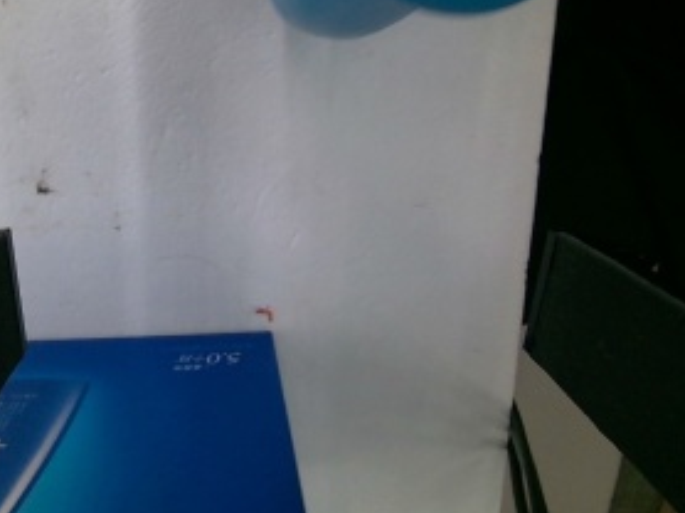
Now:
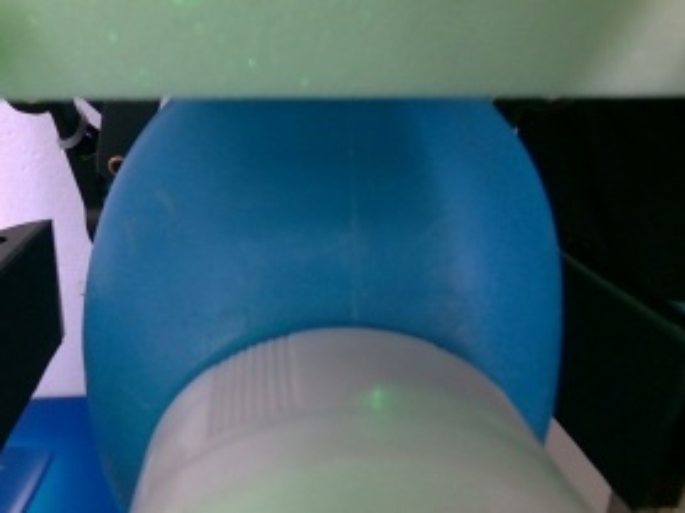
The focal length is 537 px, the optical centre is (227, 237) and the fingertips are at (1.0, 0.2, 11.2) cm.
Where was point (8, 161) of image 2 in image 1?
[49, 83]
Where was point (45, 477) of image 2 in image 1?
[78, 410]
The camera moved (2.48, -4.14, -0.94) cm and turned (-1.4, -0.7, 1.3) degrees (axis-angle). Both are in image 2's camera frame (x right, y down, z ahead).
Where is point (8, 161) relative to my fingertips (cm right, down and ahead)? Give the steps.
In image 1: (49, 83)
Lens distortion: small
Corrected for the turn = (49, 83) rotated by (1.4, 0.7, -1.3) degrees = (51, 73)
Parallax in y = 73 − 161 = -88 px
Pixels from centre = 73 − 237 = -164 px
Depth = (focal length × move down − pixels from centre × move ahead) / parallax = (537 × (-4.14) − (-164) × (-0.94)) / (-88) = (-2223.18 − 154.16) / (-88) = -2377.34 / (-88) = 27.0 cm
Right of the camera = (x − centre x) × depth / focal length = (8 − 227) × 27.0 / 537 = -11.0 cm
Down from the camera = (y − centre y) × depth / focal length = (161 − 237) × 27.0 / 537 = -3.8 cm
From the fingertips = (right, down, depth) − fingertips = (-11.0, -3.8, 27.0) − (1.0, 0.2, 11.2) = (-12.0, -4.0, 15.8) cm
Is that point where the fingertips would close? no
